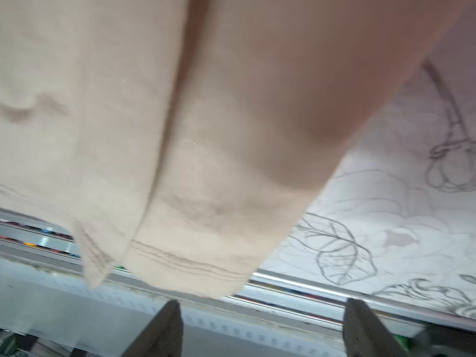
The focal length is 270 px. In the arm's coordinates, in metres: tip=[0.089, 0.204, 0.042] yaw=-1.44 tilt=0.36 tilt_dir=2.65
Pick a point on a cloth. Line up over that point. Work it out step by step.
Cloth: pixel (135, 81)
Going straight down, the gripper lands at: (283, 237)
Gap right in the image ≈ -0.044 m
Gap up in the image ≈ 0.064 m
Image right, in the arm's axes = (cos(yaw), sin(yaw)) = (cos(-1.44), sin(-1.44)) = (0.130, -0.991)
Image up, in the arm's axes = (-sin(yaw), cos(yaw)) = (0.991, 0.130)
Move = gap right * image right + gap up * image up = -0.044 * (0.130, -0.991) + 0.064 * (0.991, 0.130) = (0.058, 0.052) m
Goal = tip + move = (0.089, 0.204) + (0.058, 0.052) = (0.147, 0.256) m
Length of the move = sqrt(0.058^2 + 0.052^2) = 0.078 m
Lined up before the move (within 0.02 m)? 0.078 >= 0.02, so no
